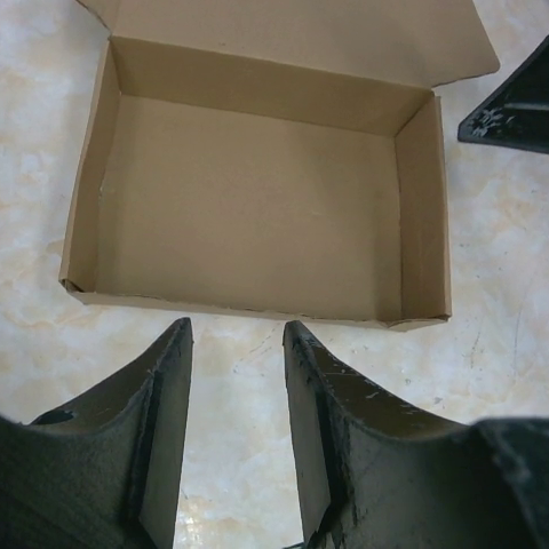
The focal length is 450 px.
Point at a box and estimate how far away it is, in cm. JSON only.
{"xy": [261, 176], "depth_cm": 37.6}
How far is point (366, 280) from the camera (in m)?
0.368
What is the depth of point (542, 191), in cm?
42.2
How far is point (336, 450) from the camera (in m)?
0.072
